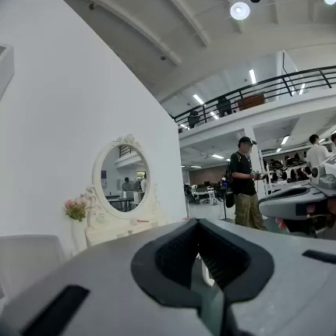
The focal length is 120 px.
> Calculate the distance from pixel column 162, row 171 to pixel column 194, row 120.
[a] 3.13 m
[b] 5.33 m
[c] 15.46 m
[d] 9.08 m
[a]
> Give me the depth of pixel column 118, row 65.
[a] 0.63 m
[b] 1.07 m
[b]
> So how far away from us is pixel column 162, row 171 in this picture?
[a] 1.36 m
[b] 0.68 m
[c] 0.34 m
[a]
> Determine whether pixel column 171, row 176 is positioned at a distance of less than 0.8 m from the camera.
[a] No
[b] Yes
[a]
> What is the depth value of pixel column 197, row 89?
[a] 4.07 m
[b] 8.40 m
[a]
